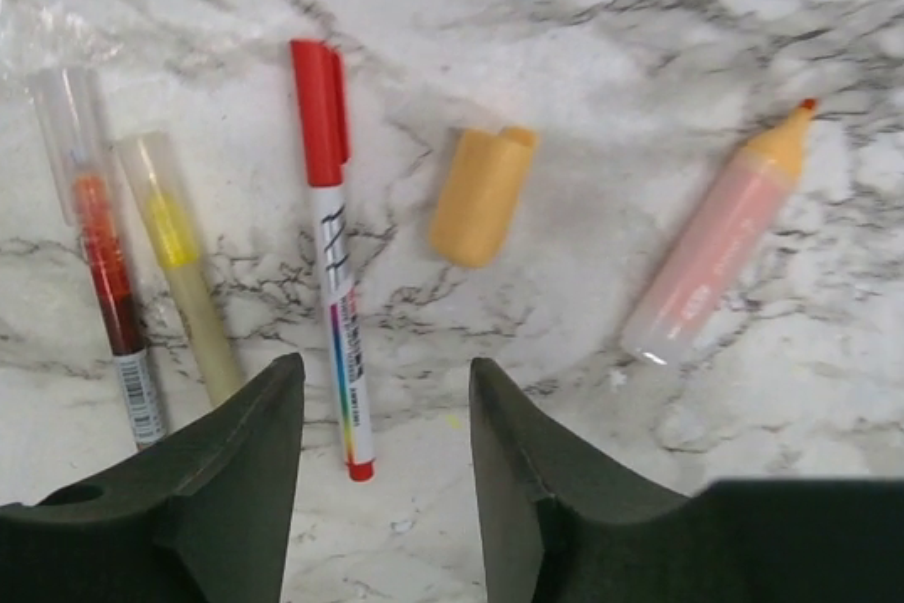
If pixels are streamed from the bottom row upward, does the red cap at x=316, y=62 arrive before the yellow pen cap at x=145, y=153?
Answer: no
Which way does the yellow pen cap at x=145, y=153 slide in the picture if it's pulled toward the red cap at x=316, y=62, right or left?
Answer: right
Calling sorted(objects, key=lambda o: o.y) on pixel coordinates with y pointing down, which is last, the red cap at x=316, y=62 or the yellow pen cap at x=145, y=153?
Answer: the yellow pen cap
